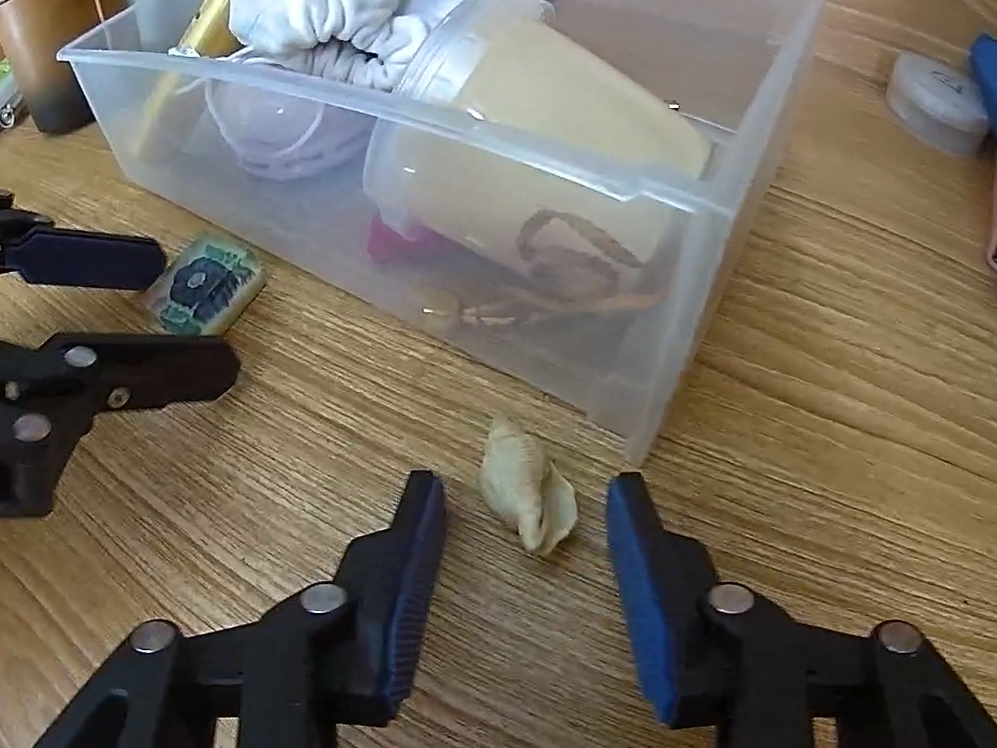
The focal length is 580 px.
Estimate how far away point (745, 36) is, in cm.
18.3
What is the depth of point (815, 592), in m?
0.112
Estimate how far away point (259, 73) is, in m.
0.105
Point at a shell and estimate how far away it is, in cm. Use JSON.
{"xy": [527, 493], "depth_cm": 11.6}
